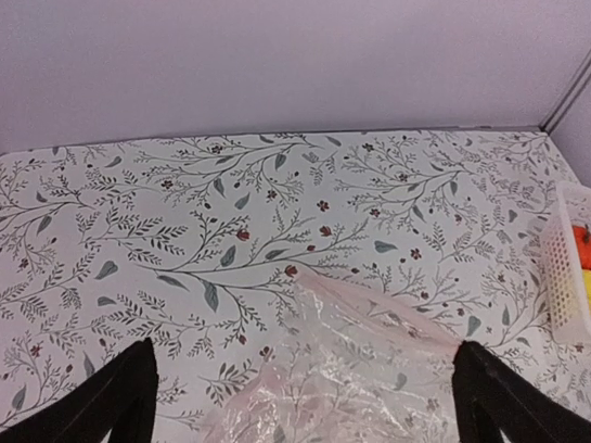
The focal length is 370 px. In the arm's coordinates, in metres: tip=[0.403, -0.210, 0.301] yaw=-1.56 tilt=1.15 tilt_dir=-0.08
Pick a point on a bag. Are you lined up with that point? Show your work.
Bag: at (361, 367)
Spot straight below the gripper: (249, 414)
Offset right in the image ~ 0.121 m
Offset up in the image ~ 0.055 m
Image right, in the arm's axes = (cos(yaw), sin(yaw)) = (cos(-1.56), sin(-1.56)) = (0.011, -1.000)
Image up, in the arm's axes = (-sin(yaw), cos(yaw)) = (1.000, 0.011)
Move = offset right * image right + offset up * image up = 0.121 * (0.011, -1.000) + 0.055 * (1.000, 0.011) = (0.056, -0.120) m
New position = tip + move = (0.403, -0.210) + (0.056, -0.120) = (0.459, -0.330) m
Length of the move = sqrt(0.056**2 + (-0.120)**2) = 0.132 m
Lined up (within 0.02 m)? 0.132 >= 0.02, so no
